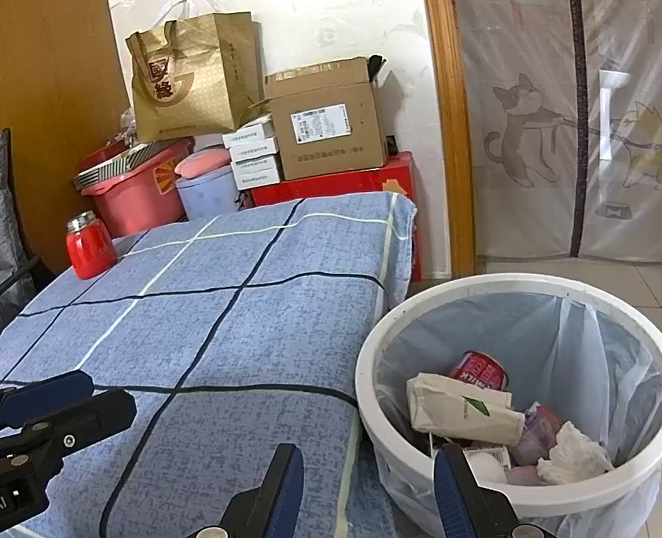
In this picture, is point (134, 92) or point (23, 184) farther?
point (134, 92)

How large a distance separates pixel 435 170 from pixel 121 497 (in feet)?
3.464

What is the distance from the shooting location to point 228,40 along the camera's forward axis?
2.928ft

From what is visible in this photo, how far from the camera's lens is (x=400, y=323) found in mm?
344

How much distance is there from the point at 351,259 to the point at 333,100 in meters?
0.593

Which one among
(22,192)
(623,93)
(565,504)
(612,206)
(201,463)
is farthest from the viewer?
(612,206)

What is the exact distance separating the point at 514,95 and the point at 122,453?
135.2 centimetres

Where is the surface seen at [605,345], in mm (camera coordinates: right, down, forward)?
(238, 57, 308)

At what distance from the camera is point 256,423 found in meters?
0.260

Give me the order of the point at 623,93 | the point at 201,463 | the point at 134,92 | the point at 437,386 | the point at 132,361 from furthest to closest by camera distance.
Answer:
1. the point at 623,93
2. the point at 134,92
3. the point at 132,361
4. the point at 437,386
5. the point at 201,463

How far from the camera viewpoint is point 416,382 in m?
0.297

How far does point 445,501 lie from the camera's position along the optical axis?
9.3 centimetres

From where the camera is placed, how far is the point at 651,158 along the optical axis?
1.097 m

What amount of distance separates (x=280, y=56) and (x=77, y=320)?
880mm

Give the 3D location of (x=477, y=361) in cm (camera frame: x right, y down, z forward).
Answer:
(12.6, 7.7, 34.0)

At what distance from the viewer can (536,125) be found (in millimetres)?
1198

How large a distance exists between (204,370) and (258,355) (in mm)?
48

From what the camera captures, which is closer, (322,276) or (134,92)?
(322,276)

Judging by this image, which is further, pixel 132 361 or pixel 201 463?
pixel 132 361

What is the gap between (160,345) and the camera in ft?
1.273

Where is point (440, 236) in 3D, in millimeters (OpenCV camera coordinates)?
(310, -99, 1180)

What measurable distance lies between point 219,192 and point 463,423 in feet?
3.059

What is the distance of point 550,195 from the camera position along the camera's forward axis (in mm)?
1293
